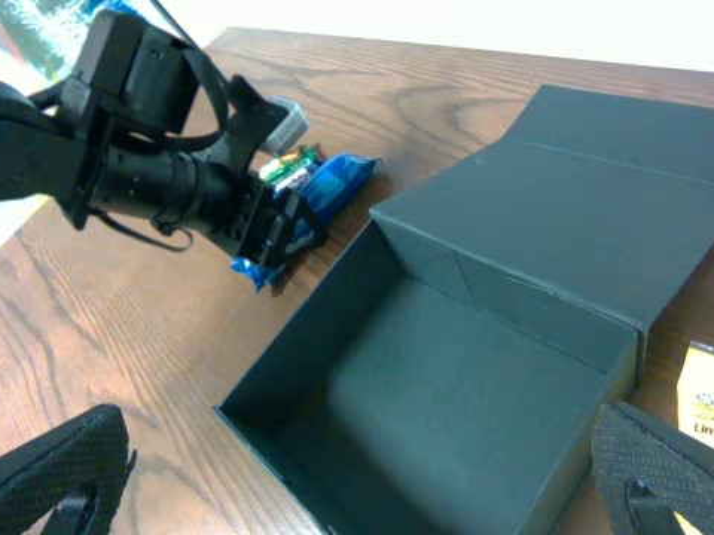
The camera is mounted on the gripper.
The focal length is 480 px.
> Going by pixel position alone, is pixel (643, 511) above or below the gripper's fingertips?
below
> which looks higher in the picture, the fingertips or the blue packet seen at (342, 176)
the blue packet seen at (342, 176)
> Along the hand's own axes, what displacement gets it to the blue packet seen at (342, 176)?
1.3 centimetres to the left / 4.8 centimetres down / 40.5 centimetres forward
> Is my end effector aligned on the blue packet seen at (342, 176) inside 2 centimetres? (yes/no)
no
